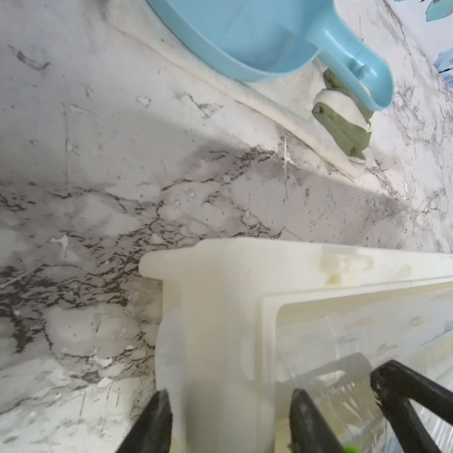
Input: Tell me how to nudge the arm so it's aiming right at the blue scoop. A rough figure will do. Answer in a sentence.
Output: Lining the jaws up with the blue scoop requires a translation of 2 centimeters to the right and 12 centimeters up.
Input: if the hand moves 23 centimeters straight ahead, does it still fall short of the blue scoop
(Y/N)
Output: N
